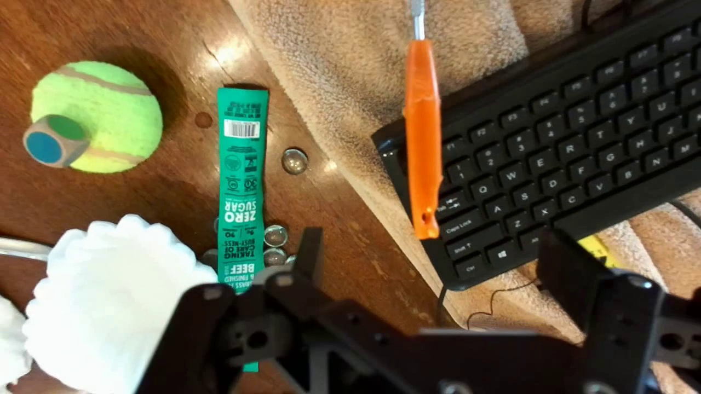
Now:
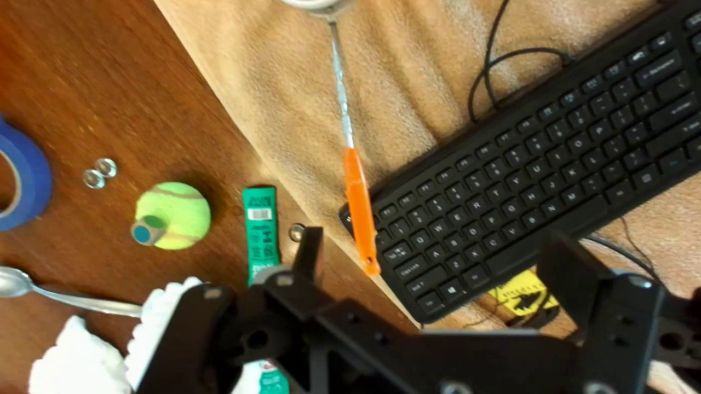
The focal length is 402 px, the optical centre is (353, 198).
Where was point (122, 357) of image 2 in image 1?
[18, 309]
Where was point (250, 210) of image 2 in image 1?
[227, 122]
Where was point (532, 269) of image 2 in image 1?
[599, 234]
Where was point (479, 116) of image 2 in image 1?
[595, 20]
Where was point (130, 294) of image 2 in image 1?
[24, 227]
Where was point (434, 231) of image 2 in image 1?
[504, 179]
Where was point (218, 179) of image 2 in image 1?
[177, 66]
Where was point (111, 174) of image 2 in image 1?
out of view
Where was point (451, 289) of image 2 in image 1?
[502, 253]
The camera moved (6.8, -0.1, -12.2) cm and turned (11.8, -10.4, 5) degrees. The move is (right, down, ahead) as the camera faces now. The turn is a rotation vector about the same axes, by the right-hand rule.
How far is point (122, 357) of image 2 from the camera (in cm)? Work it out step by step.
In image 1: (18, 309)
Lens distortion: small
Corrected for the turn = (18, 309) rotated by (-11.8, 10.4, -5) degrees = (119, 410)
Shift in y = 410 − 357 = 53 px
Pixels from centre = 410 − 198 = 212 px
Depth = (focal length × move down − pixels from centre × move ahead) / shift = (402 × (-0.1) − 212 × (-12.2)) / 53 = (-40.2 − (-2586.4)) / 53 = 2546.2 / 53 = 48.0 cm
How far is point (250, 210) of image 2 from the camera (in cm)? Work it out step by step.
In image 1: (227, 122)
Lens distortion: small
Corrected for the turn = (227, 122) rotated by (-11.8, 10.4, -5) degrees = (303, 215)
Shift in x = 303 − 250 = 53 px
Pixels from centre = 303 − 353 = -50 px
Depth = (focal length × move right − pixels from centre × move ahead) / shift = (402 × 6.8 − (-50) × (-12.2)) / 53 = (2733.6 − 610) / 53 = 2123.6 / 53 = 40.1 cm
